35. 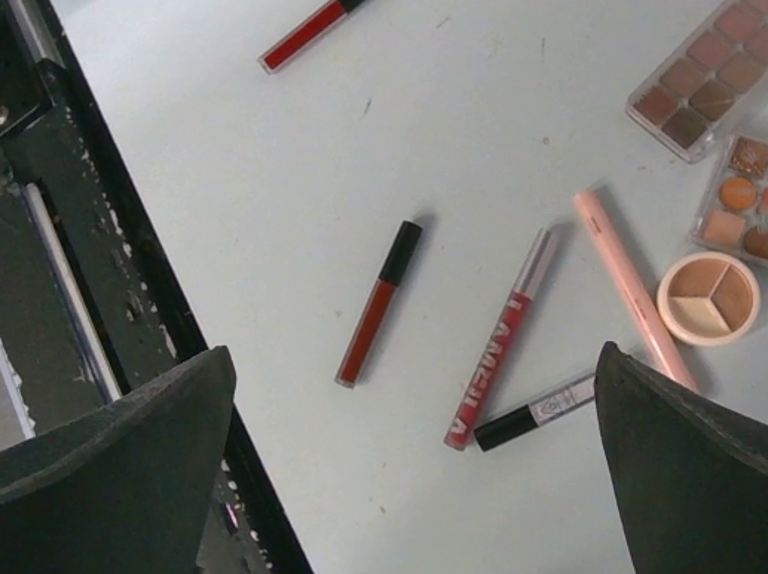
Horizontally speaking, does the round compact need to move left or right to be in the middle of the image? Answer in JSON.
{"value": "left"}
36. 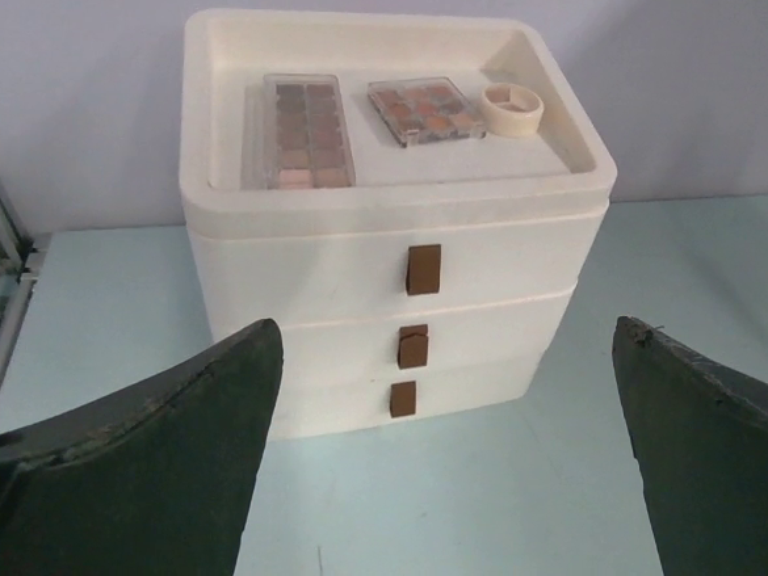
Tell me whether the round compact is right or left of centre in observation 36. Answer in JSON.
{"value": "right"}
